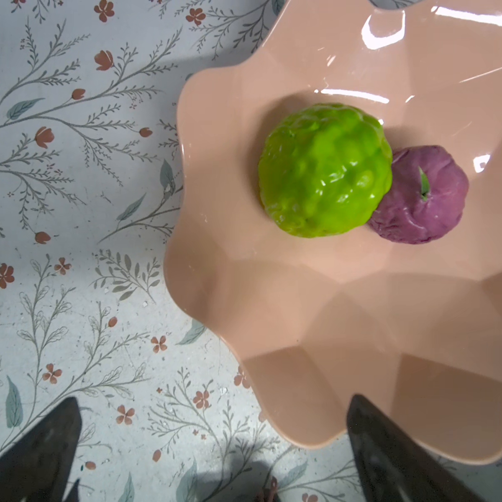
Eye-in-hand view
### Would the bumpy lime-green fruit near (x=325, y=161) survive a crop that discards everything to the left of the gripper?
yes

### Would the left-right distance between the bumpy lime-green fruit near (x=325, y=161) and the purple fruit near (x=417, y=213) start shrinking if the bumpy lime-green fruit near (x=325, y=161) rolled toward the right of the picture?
yes

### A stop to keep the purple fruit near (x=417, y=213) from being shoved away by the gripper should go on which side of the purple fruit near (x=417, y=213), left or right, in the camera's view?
right

